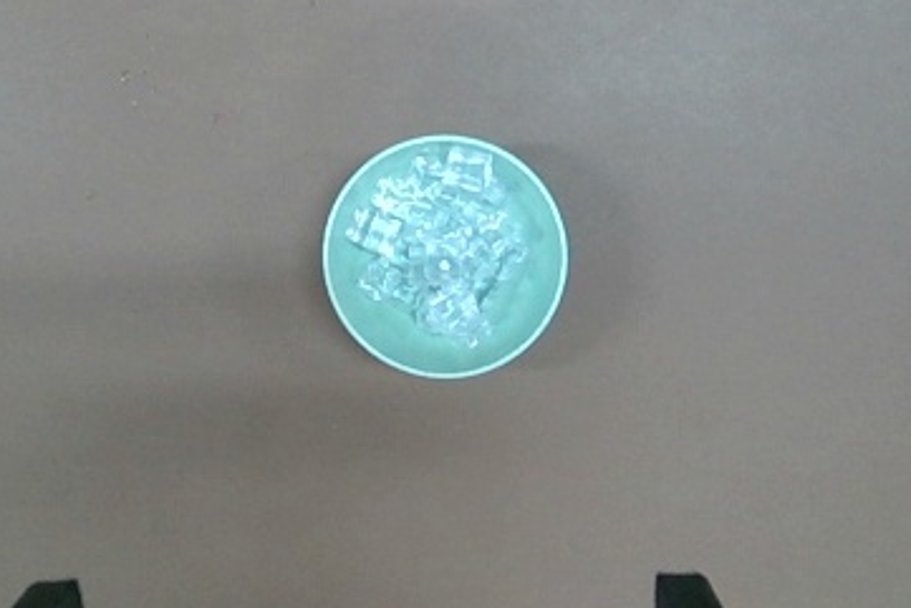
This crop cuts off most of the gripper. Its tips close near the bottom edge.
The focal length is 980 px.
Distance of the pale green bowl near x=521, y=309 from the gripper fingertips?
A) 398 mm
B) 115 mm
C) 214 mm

A) 398 mm

